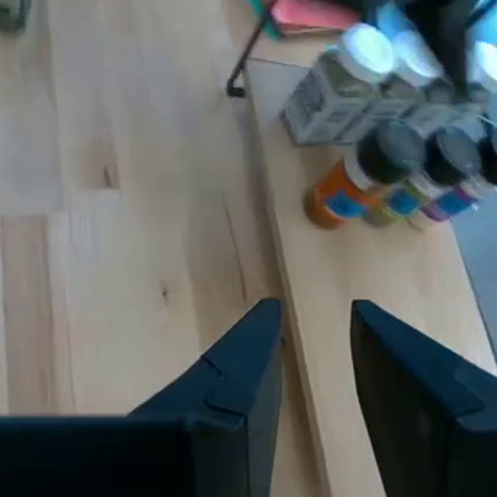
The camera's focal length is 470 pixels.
For it to be horizontally centred in the picture, the orange jar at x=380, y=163 would have to travel to the left.
Relative to the orange jar, the black lid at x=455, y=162 is on the right in the image.
